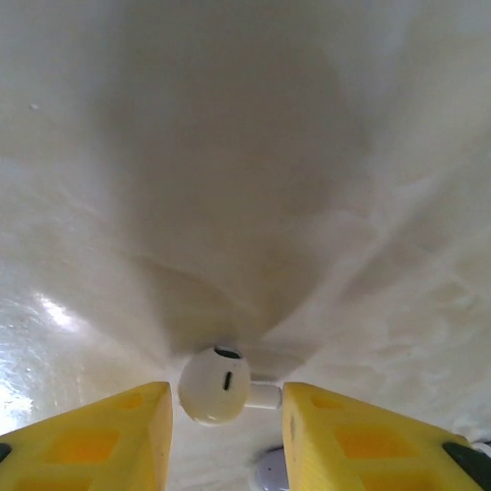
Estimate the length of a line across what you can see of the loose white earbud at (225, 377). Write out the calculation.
Physical span ~ 1.5 cm
Opposite edges: (217, 346), (236, 416)
Span in pixels = sqrt((236 - 217)**2 + (416 - 346)**2) = 73 px
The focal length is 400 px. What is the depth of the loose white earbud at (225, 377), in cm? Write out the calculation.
Distance from the camera = focal length * physical span / span in pixels = 400 * 1.5 / 73 = 8.2 cm
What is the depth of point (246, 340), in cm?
8.9
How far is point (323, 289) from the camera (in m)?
0.081
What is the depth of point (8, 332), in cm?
7.2
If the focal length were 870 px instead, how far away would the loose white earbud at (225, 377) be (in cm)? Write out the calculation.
Distance from the camera = focal length * physical span / span in pixels = 870 * 1.5 / 73 = 17.9 cm
